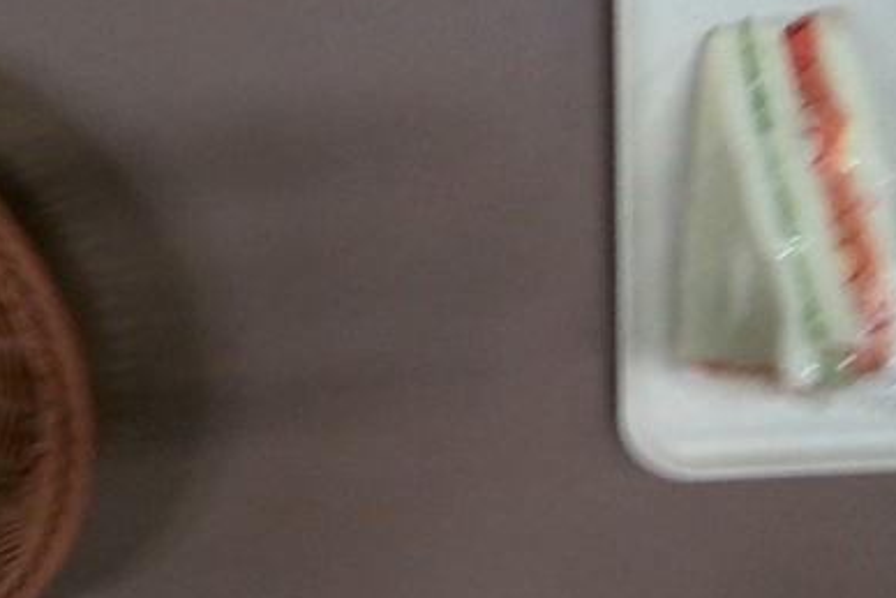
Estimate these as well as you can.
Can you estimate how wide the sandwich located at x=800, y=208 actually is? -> 85 millimetres.
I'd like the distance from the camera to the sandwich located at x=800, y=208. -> 303 millimetres.
